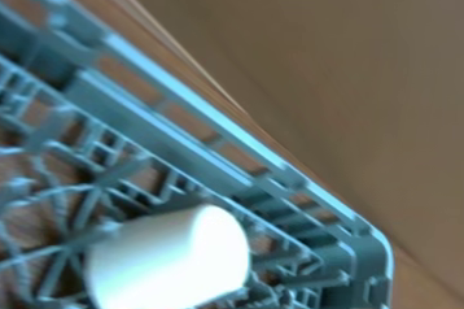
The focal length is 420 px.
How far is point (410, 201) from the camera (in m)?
0.541
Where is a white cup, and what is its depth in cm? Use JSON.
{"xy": [169, 265], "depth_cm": 26.4}
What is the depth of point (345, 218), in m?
0.404
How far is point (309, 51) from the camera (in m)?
0.388
